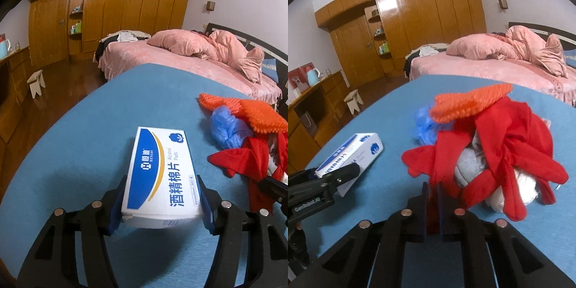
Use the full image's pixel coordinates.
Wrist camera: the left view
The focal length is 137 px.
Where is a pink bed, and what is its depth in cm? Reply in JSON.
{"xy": [183, 59], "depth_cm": 71.1}
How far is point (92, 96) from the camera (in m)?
0.242
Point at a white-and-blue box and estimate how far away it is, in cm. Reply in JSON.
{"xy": [161, 173], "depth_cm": 10.6}
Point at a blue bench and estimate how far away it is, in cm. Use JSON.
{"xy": [83, 133], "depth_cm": 17.6}
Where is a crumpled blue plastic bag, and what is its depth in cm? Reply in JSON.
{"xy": [227, 129], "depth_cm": 18.3}
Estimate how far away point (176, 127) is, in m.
0.214
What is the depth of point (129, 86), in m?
0.283
